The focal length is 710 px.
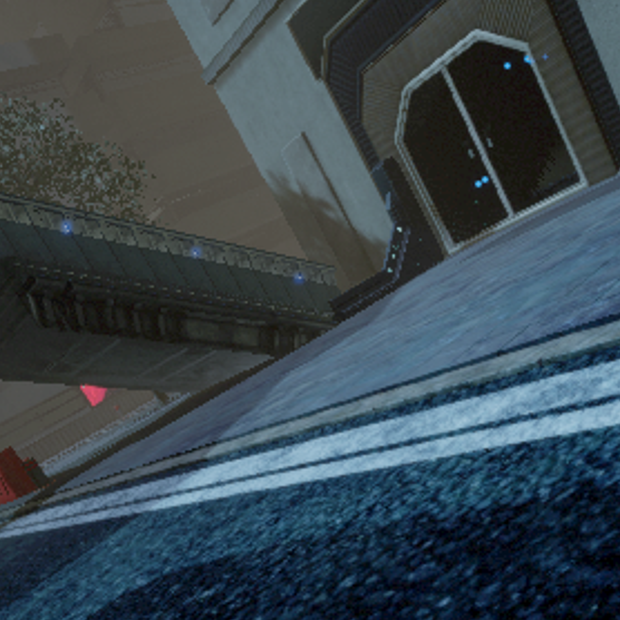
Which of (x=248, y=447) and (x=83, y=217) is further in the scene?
(x=83, y=217)

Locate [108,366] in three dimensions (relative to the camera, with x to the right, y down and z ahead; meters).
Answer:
(-3.69, 1.19, 13.95)

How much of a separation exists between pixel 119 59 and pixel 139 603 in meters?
37.2

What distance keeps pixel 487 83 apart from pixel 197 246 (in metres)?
5.98

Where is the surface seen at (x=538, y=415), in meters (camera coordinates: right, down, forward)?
(0.85, 0.39, 2.52)

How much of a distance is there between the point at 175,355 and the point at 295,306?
7.77 ft

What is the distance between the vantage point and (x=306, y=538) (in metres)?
2.60

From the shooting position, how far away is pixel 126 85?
37877 millimetres

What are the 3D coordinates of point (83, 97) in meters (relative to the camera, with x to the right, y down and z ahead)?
(-9.35, -8.60, 34.32)

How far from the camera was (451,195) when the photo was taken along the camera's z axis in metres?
15.0

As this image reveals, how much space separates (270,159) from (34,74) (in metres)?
20.1

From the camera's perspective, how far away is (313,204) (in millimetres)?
17775

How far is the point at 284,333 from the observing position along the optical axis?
509 inches

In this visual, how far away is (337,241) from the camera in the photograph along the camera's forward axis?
17.7 metres

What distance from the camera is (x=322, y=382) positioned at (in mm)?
6384

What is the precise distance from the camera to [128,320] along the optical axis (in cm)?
1157

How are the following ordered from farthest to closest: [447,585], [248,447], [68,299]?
[68,299]
[248,447]
[447,585]

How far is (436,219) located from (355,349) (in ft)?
27.6

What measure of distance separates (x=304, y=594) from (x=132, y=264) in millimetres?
10128

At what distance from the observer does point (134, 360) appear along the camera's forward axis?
44.5ft

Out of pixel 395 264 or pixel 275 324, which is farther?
pixel 395 264

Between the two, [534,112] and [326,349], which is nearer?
[326,349]

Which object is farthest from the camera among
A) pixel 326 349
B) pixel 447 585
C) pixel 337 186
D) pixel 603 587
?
pixel 337 186
